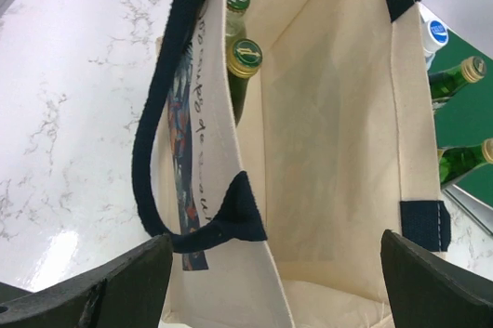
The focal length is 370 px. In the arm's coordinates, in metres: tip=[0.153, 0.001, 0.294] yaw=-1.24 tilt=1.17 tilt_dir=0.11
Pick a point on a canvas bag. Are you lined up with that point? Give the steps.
Canvas bag: pixel (332, 148)
Where the gripper would land, going straight down: (160, 270)
Offset right in the picture ≈ 0.128 m
Offset up in the picture ≈ 0.112 m
Picture right, in the arm's axes = (cos(yaw), sin(yaw)) = (cos(-1.24), sin(-1.24)) = (0.325, -0.946)
Picture up, in the arm's axes = (-sin(yaw), cos(yaw)) = (0.946, 0.325)
Move = offset right × picture right + offset up × picture up = 0.128 × (0.325, -0.946) + 0.112 × (0.946, 0.325) = (0.148, -0.085) m
Target = tip + move = (0.153, 0.001) + (0.148, -0.085) = (0.301, -0.084) m
Length of the move = √(0.148² + (-0.085)²) = 0.171 m
Lined up (within 0.02 m)? 0.171 ≥ 0.02, so no
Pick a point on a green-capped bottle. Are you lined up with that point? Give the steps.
Green-capped bottle: pixel (243, 57)
Where the gripper would land, going straight down: (160, 270)
Offset right in the picture ≈ 0.020 m
Offset up in the picture ≈ 0.154 m
Picture right, in the arm's axes = (cos(yaw), sin(yaw)) = (cos(-1.24), sin(-1.24)) = (0.325, -0.946)
Picture up, in the arm's axes = (-sin(yaw), cos(yaw)) = (0.946, 0.325)
Move = offset right × picture right + offset up × picture up = 0.020 × (0.325, -0.946) + 0.154 × (0.946, 0.325) = (0.152, 0.031) m
Target = tip + move = (0.153, 0.001) + (0.152, 0.031) = (0.305, 0.032) m
Length of the move = √(0.152² + 0.031²) = 0.155 m
Lined up (within 0.02 m)? 0.155 ≥ 0.02, so no
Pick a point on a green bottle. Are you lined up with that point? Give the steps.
Green bottle: pixel (458, 162)
Where the gripper would land, going straight down: (160, 270)
Offset right in the picture ≈ 0.316 m
Offset up in the picture ≈ 0.127 m
Picture right, in the arm's axes = (cos(yaw), sin(yaw)) = (cos(-1.24), sin(-1.24)) = (0.325, -0.946)
Picture up, in the arm's axes = (-sin(yaw), cos(yaw)) = (0.946, 0.325)
Move = offset right × picture right + offset up × picture up = 0.316 × (0.325, -0.946) + 0.127 × (0.946, 0.325) = (0.223, -0.258) m
Target = tip + move = (0.153, 0.001) + (0.223, -0.258) = (0.376, -0.257) m
Length of the move = √(0.223² + (-0.258)²) = 0.341 m
Lined up (within 0.02 m)? 0.341 ≥ 0.02, so no
